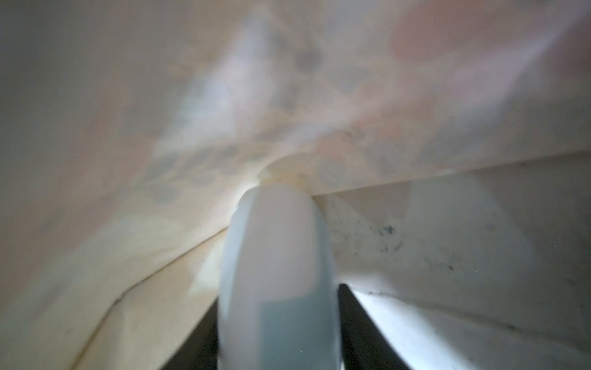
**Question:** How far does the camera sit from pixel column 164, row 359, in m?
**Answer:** 0.145 meters

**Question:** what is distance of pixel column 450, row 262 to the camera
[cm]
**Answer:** 9.2 centimeters

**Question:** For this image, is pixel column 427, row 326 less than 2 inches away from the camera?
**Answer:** No

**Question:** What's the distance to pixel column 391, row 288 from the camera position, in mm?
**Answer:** 112 millimeters

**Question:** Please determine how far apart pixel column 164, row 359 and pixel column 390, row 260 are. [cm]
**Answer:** 16.5 centimeters

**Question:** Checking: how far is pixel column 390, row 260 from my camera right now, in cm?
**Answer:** 11.2 centimeters

